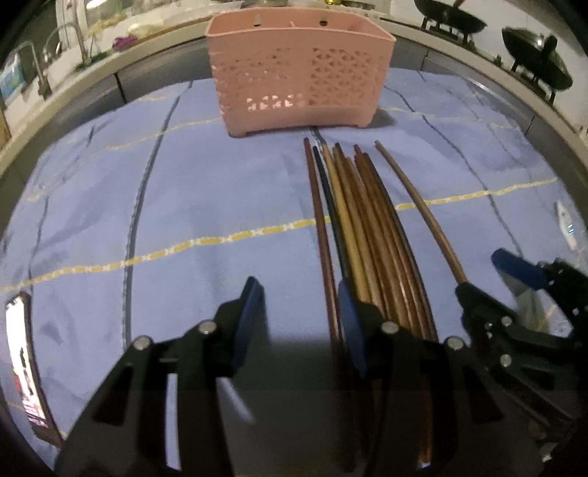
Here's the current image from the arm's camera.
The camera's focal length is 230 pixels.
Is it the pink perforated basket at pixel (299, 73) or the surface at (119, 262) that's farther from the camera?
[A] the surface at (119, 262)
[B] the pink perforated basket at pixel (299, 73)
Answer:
B
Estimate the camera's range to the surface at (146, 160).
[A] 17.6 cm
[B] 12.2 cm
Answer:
A
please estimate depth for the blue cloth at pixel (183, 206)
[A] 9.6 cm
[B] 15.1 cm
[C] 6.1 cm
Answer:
B
